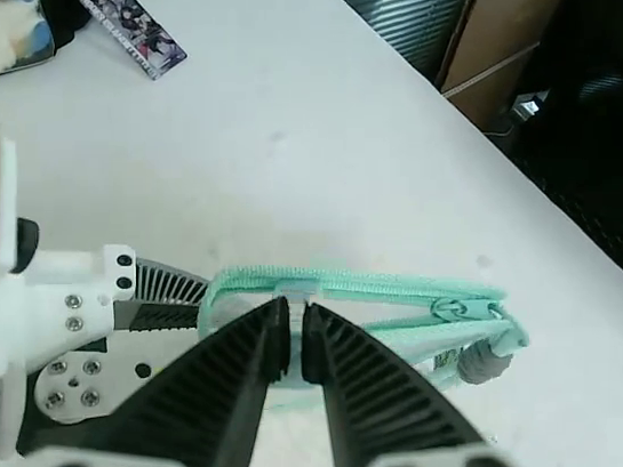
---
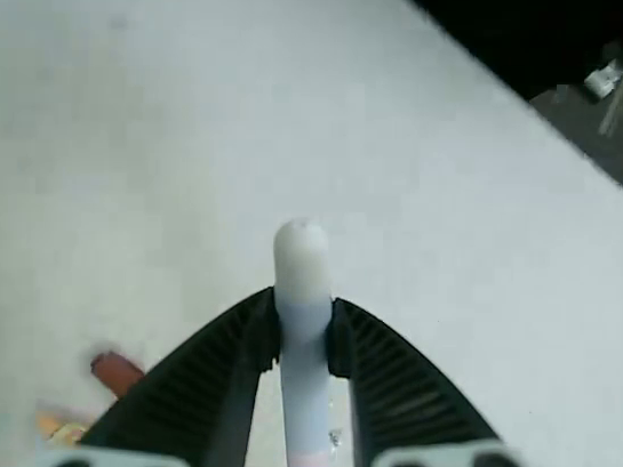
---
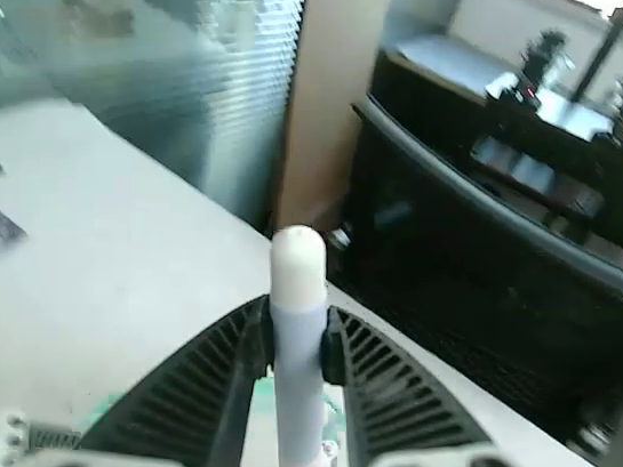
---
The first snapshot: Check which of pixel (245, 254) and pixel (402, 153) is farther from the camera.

I'd go with pixel (402, 153).

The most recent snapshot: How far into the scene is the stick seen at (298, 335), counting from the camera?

About 13.3 cm from the camera.

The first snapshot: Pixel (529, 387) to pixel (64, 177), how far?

Straight line: 40.7 cm.

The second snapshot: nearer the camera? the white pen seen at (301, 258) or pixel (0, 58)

The closer one is the white pen seen at (301, 258).

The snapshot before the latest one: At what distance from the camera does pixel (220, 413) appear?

Roughly 9.2 cm from the viewpoint.

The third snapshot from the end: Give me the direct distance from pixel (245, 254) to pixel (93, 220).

About 12.1 cm.

